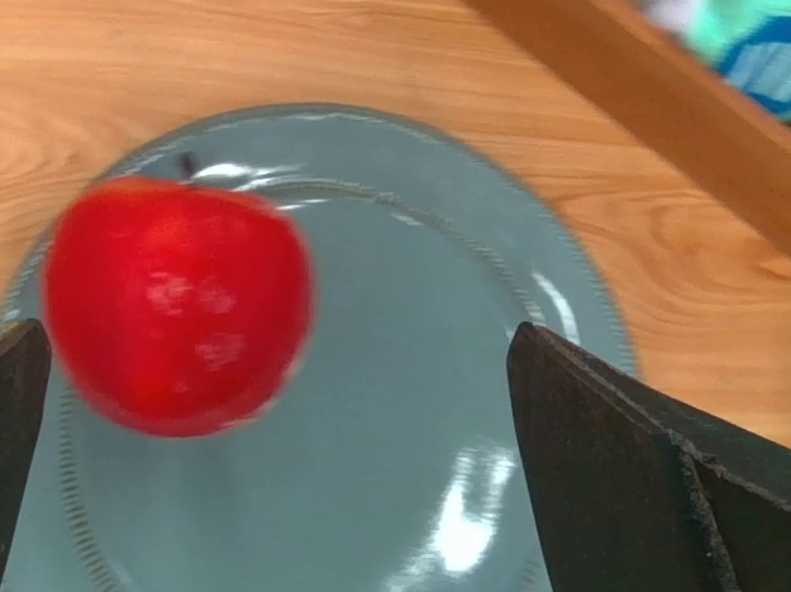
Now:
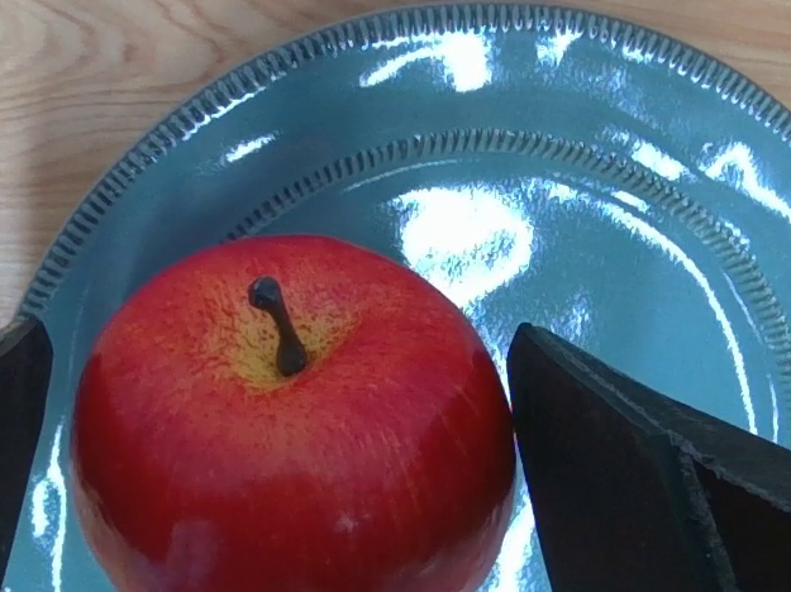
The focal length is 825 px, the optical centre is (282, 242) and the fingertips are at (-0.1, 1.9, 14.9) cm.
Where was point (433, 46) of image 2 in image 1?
[264, 133]
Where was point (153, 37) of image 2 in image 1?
[87, 147]
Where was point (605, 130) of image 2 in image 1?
[383, 180]
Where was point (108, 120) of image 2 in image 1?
[62, 199]
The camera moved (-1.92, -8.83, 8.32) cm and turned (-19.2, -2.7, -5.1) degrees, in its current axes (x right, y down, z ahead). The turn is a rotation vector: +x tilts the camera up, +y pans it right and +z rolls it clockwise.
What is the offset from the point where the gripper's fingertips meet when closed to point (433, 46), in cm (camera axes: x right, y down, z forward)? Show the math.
Match in image 1: (264, 133)
Lens distortion: small
Without the rotation = (264, 133) rotated by (19.2, 2.7, 5.1) degrees = (328, -173)
Shift in y = -173 - 46 = -219 px
Pixels from centre = -173 - 242 = -415 px
Depth = (focal length * move down - pixels from centre * move ahead) / shift = (825 * (-8.83) - (-415) * 8.32) / (-219) = (-7284.75 - (-3452.8)) / (-219) = -3831.95 / (-219) = 17.5 cm
Right of the camera = (x - centre x) * depth / focal length = (433 - 282) * 17.5 / 825 = 3.2 cm
Down from the camera = (y - centre y) * depth / focal length = (46 - 242) * 17.5 / 825 = -4.2 cm
From the fingertips = (right, down, depth) - fingertips = (3.2, -4.2, 17.5) - (-0.1, 1.9, 14.9) = (3.3, -6.1, 2.6) cm
Between the fingers? no
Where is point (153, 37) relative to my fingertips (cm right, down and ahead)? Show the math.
Match in image 1: (87, 147)
Lens distortion: small
Without the rotation = (87, 147) rotated by (19.2, 2.7, 5.1) degrees = (133, -171)
Shift in y = -171 - 37 = -208 px
Pixels from centre = -171 - 242 = -413 px
Depth = (focal length * move down - pixels from centre * move ahead) / shift = (825 * (-8.83) - (-413) * 8.32) / (-208) = (-7284.75 - (-3436.16)) / (-208) = -3848.59 / (-208) = 18.5 cm
Right of the camera = (x - centre x) * depth / focal length = (153 - 282) * 18.5 / 825 = -2.9 cm
Down from the camera = (y - centre y) * depth / focal length = (37 - 242) * 18.5 / 825 = -4.6 cm
From the fingertips = (right, down, depth) - fingertips = (-2.9, -4.6, 18.5) - (-0.1, 1.9, 14.9) = (-2.8, -6.5, 3.6) cm
Between the fingers? no
